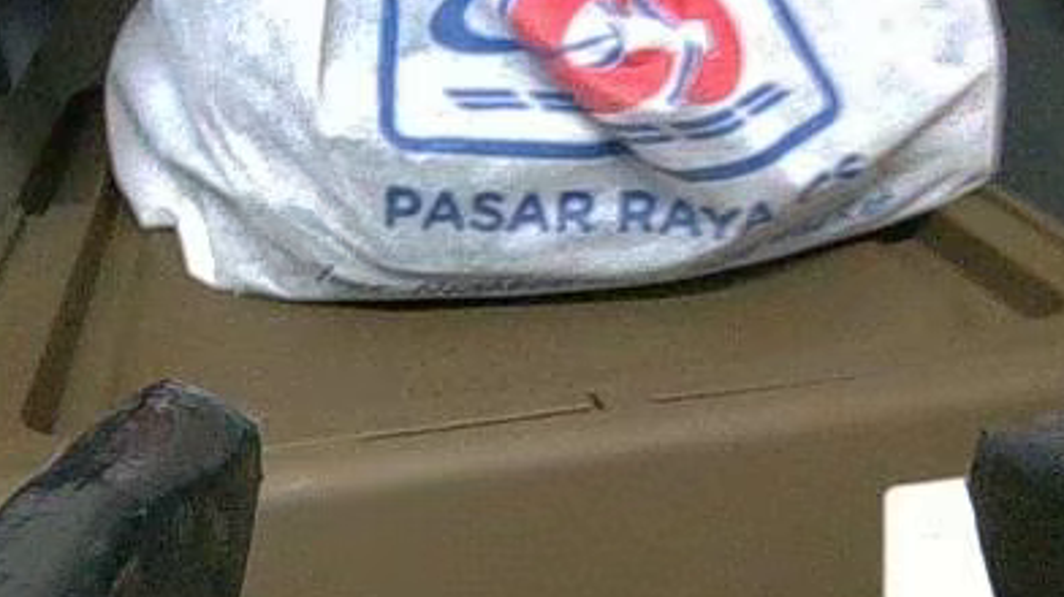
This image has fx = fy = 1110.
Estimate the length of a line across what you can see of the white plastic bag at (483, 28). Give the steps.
Physical size ≈ 33.1 cm
Endpoints: (126, 28), (994, 28)
Apparent size = 994 - 126 = 868 px
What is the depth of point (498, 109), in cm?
34.7
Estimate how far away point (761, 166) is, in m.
0.349
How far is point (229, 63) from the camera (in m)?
0.351
